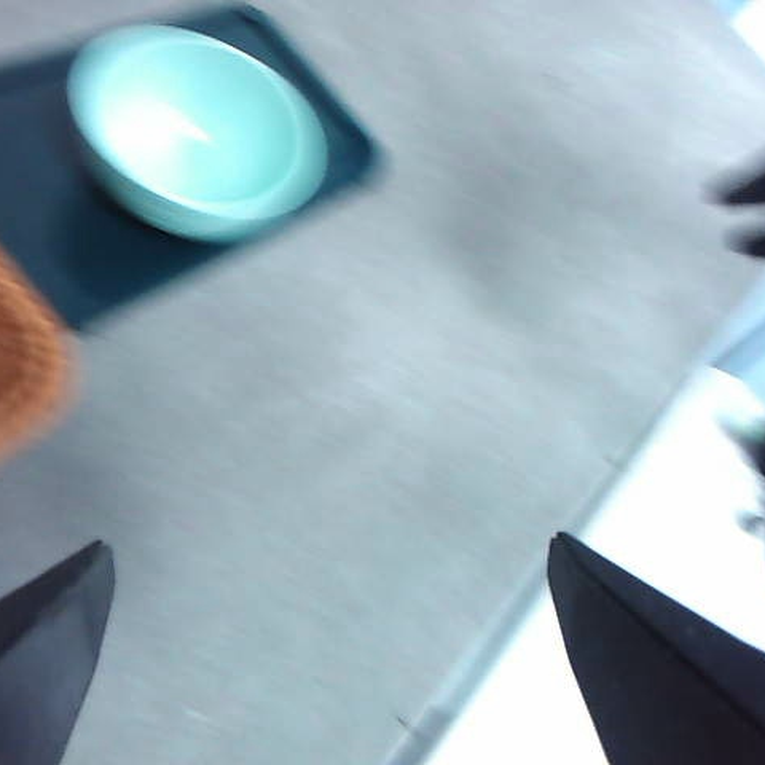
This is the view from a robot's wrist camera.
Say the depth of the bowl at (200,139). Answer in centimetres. ~43.2 centimetres.
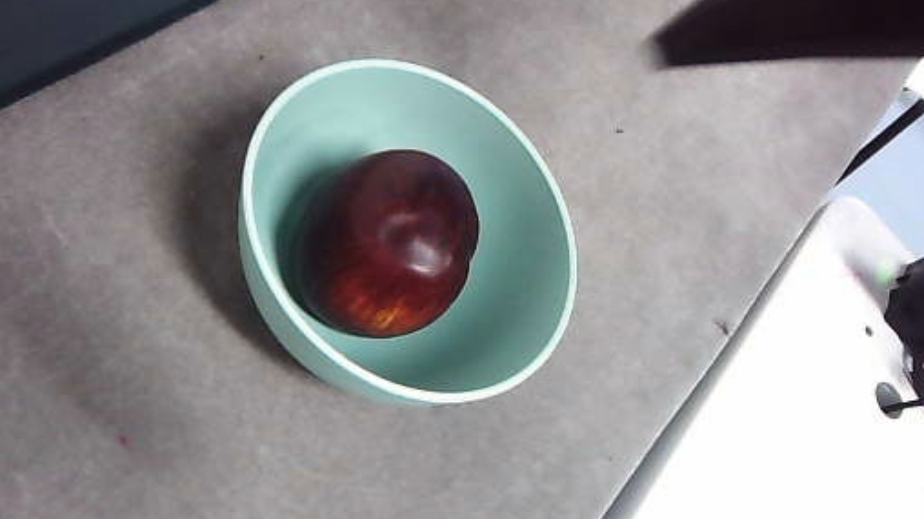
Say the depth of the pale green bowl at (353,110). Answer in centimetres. ~29.7 centimetres.
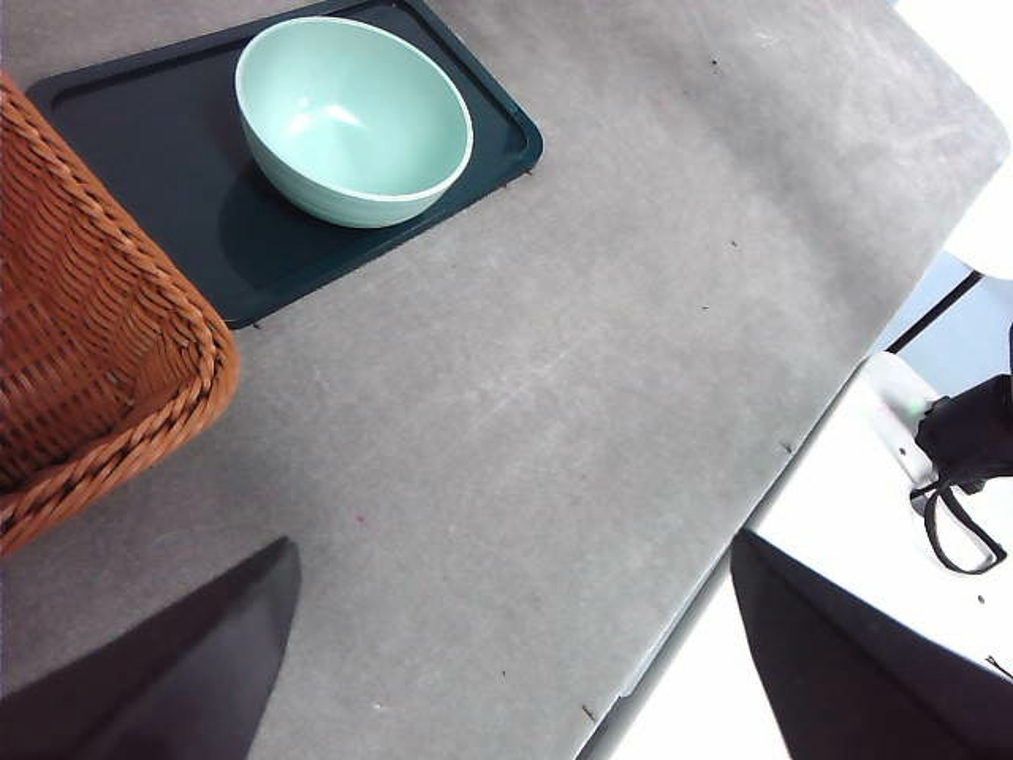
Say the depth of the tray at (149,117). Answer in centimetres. ~38.6 centimetres.
